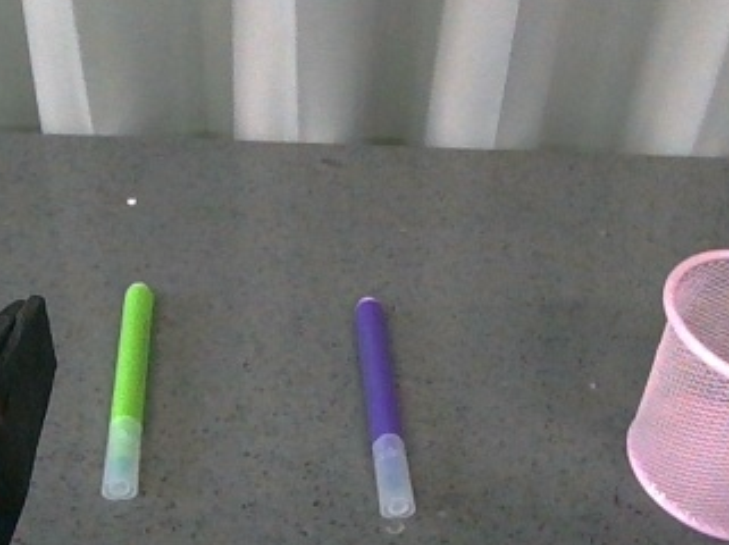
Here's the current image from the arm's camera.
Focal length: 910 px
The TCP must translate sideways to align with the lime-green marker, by 105 millimeters to the left.
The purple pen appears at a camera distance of 432 millimeters.
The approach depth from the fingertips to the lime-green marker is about 241 millimeters.
